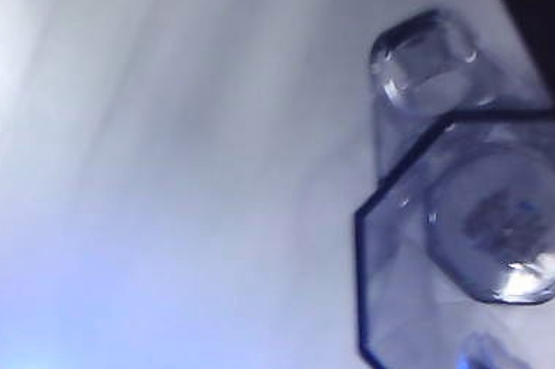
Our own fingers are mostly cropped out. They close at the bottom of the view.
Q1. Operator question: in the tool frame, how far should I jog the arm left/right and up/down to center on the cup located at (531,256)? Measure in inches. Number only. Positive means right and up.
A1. (+3.8, -3.4)

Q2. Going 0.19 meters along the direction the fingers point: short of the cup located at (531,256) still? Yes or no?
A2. no

